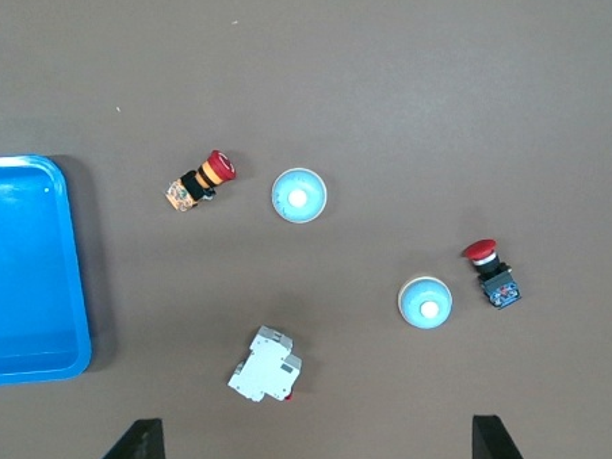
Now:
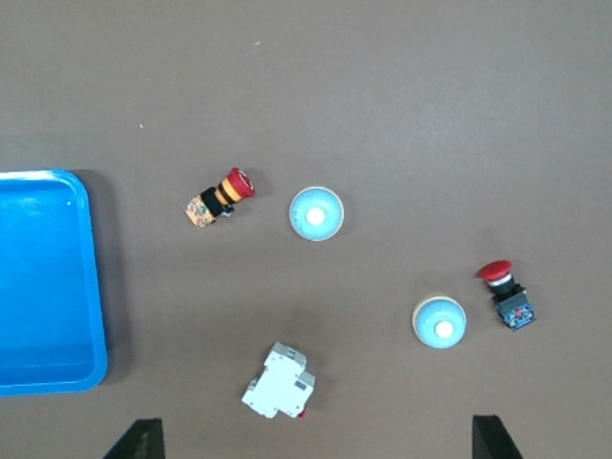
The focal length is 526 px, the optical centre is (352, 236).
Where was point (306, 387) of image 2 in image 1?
[293, 370]
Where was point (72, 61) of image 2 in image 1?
[45, 43]
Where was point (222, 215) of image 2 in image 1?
[203, 199]
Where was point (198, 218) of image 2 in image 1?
[179, 202]
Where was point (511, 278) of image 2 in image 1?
[495, 257]
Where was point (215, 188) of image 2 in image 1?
[196, 172]
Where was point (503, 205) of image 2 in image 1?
[487, 183]
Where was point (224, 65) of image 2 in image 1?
[201, 45]
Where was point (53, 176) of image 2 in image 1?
[29, 162]
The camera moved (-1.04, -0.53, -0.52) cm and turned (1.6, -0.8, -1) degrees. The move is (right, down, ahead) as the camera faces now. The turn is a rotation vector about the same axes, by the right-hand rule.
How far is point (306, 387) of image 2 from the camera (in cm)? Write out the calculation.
Same point in image 1: (293, 370)
Lens distortion: small
Corrected for the turn = (293, 370) rotated by (-1.6, 0.8, 1) degrees = (298, 385)
Shift in x = 298 - 306 = -8 px, too small to triangulate
Depth ~ 62.1 cm
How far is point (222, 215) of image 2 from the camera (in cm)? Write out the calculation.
Same point in image 1: (203, 199)
Lens distortion: small
Corrected for the turn = (203, 199) rotated by (-1.6, 0.8, 1) degrees = (212, 211)
Shift in x = 212 - 222 = -10 px
Pixels from centre = 212 - 352 = -140 px
Depth = (focal length * move right - pixels from centre * move ahead) / shift = (526 * (-1.04) - (-140) * (-0.52)) / (-10) = (-547.04 - 72.8) / (-10) = -619.84 / (-10) = 62.0 cm
